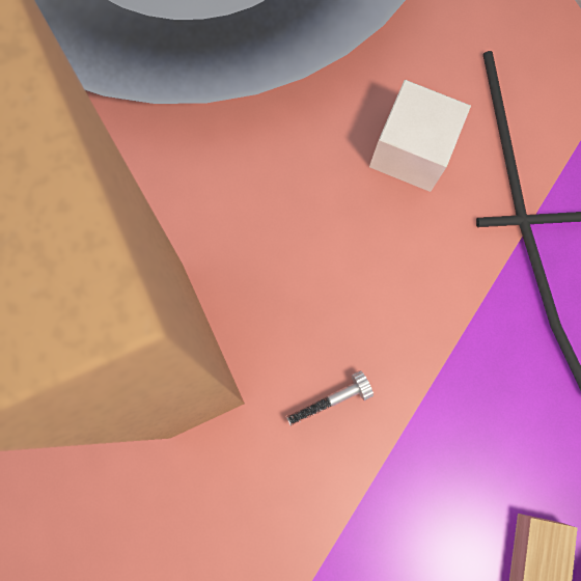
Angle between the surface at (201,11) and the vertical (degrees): 90 deg
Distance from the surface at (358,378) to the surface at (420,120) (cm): 10.9 centimeters
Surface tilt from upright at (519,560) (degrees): 0 deg
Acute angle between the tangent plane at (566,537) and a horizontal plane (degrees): 0 deg
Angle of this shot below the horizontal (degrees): 78 deg
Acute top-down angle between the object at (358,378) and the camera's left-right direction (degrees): 26 deg
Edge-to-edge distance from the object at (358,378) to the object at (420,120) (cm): 8.7 centimeters
